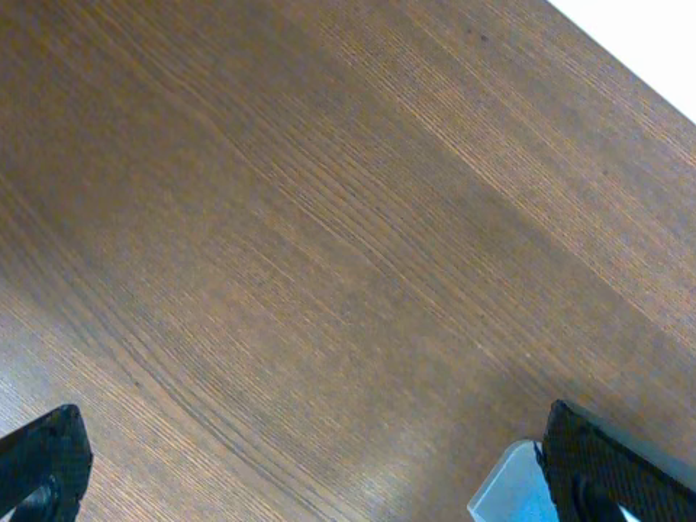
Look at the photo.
In camera coordinates, the container at 509,490 has a depth of 33.8 centimeters.
The range from the camera to point 353,155 is 34.8 centimeters.
The camera is separated from point 406,421 by 33.7 centimeters.
